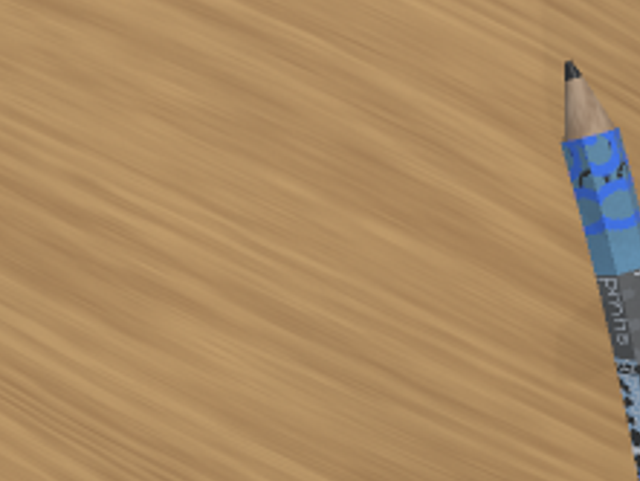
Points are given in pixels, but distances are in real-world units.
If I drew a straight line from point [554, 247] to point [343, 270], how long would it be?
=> 1.5 in.
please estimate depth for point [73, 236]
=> 5.1 in.
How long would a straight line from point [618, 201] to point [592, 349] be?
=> 1.2 in.
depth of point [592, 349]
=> 4.7 in.
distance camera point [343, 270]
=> 4.8 in.
